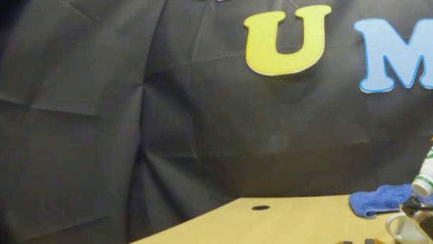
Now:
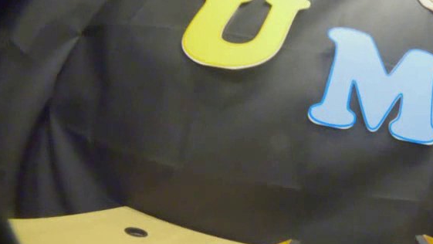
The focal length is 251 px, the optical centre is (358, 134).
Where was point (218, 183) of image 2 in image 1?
[312, 151]
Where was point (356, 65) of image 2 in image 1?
[382, 44]
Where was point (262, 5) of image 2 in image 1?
[294, 19]
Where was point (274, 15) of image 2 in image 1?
[308, 25]
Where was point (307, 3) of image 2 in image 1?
[329, 8]
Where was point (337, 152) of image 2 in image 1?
[389, 109]
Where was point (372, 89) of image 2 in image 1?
[399, 58]
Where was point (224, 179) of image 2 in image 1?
[316, 148]
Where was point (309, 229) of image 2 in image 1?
[383, 170]
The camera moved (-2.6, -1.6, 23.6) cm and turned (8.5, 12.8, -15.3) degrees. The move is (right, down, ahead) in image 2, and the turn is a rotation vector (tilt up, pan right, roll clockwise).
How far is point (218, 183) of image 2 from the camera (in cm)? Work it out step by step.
Match in image 1: (312, 151)
Lens distortion: too large to triangulate
Estimated depth ≈ 51.3 cm
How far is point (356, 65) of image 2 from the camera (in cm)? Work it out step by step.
Match in image 1: (382, 44)
Lens distortion: too large to triangulate
Estimated depth ≈ 64.1 cm
